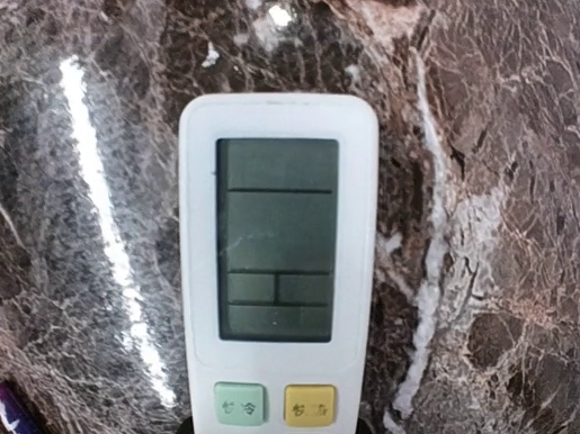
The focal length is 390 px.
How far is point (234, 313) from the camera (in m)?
0.072
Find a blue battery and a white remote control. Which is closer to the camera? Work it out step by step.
Blue battery: at (17, 419), depth ≈ 10.4 cm
White remote control: at (279, 168), depth ≈ 6.6 cm
Comparison: 6.6 < 10.4
Answer: white remote control
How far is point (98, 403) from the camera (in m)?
0.106
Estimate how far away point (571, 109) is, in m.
0.077
